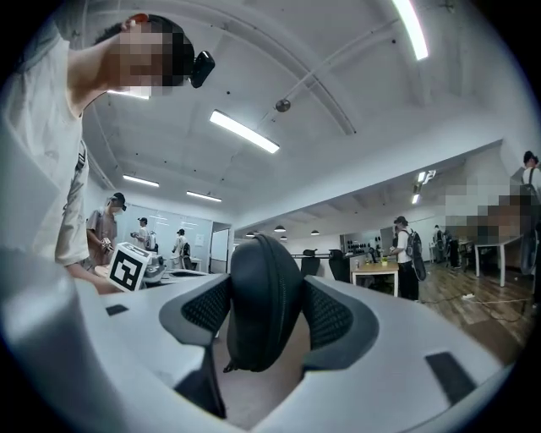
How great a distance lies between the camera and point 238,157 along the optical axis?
3.41 m

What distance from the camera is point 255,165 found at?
372.2 centimetres

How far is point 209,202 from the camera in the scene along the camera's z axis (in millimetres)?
5248

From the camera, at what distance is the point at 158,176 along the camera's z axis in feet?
13.08

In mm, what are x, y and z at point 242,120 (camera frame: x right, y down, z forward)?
(-542, -1918, 2272)

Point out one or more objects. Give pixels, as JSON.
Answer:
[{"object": "glasses case", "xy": [260, 307]}]

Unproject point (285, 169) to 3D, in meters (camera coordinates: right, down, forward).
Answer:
(0.506, -1.306, 3.685)

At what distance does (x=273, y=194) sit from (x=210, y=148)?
2.25 m

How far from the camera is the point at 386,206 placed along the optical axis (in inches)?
170.54

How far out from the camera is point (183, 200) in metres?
4.59

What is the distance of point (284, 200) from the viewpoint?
3.53 meters

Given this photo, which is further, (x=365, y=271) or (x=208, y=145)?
(x=208, y=145)

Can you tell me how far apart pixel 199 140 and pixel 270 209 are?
2760 mm

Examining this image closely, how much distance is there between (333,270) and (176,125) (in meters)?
4.23

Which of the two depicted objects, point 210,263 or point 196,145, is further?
point 210,263

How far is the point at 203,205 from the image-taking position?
5.07m

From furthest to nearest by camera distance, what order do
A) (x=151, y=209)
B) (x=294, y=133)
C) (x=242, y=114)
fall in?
(x=151, y=209)
(x=294, y=133)
(x=242, y=114)

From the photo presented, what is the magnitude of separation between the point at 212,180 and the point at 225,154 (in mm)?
1566
